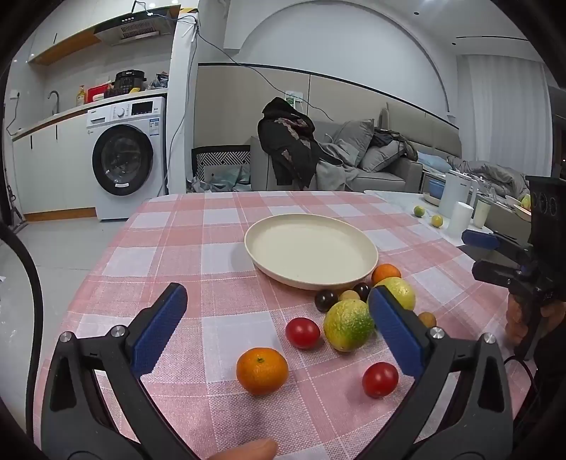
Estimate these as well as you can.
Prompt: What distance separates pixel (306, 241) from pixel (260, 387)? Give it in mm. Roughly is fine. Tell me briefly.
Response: Around 257mm.

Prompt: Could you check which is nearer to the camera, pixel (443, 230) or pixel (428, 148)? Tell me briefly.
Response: Pixel (443, 230).

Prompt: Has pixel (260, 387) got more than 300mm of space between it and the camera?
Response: No.

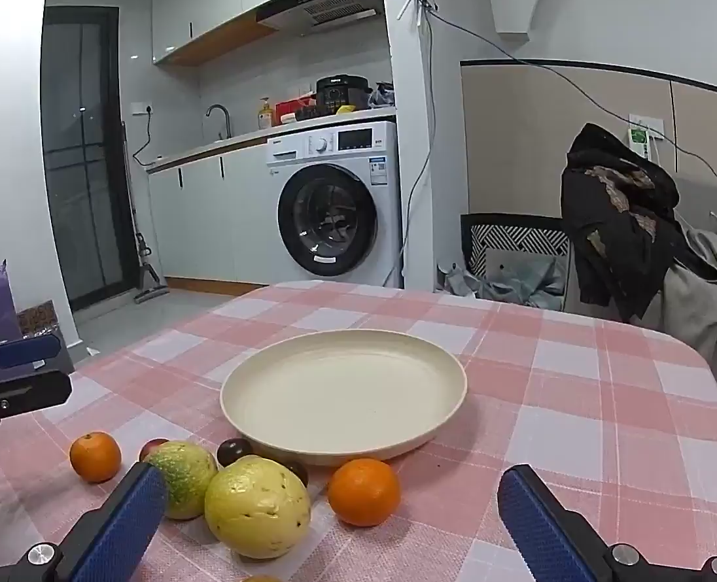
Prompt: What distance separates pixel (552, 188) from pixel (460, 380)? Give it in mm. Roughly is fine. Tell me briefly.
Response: Around 1734mm.

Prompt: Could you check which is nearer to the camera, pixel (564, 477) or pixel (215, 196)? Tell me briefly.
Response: Pixel (564, 477).

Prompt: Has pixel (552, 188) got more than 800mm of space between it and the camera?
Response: Yes.

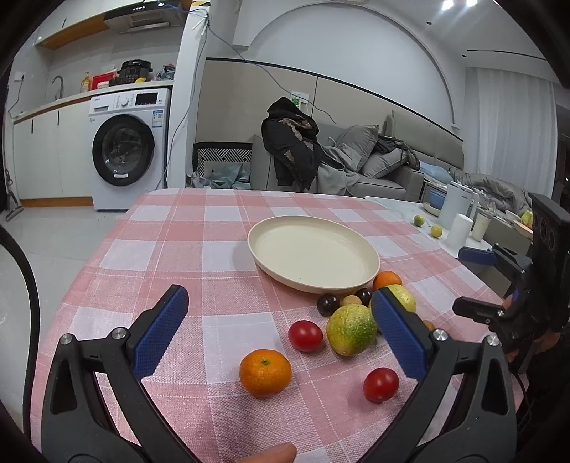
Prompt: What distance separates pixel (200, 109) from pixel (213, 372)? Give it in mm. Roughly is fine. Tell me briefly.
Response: Around 1988mm.

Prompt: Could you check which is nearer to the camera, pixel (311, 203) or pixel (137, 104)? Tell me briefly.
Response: Pixel (311, 203).

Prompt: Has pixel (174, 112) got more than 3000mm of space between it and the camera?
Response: No.

